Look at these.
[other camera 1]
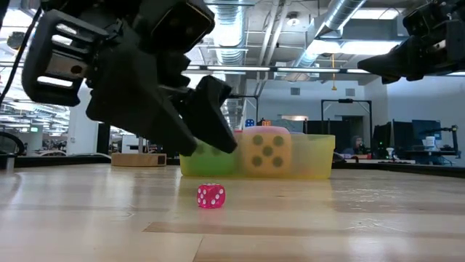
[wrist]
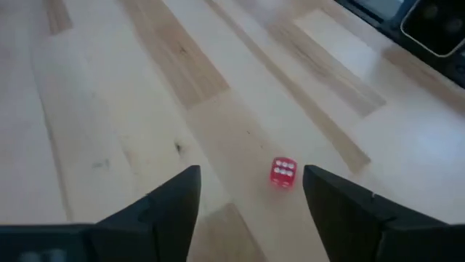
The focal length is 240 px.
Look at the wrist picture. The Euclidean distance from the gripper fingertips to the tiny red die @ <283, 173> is 3.4 centimetres.
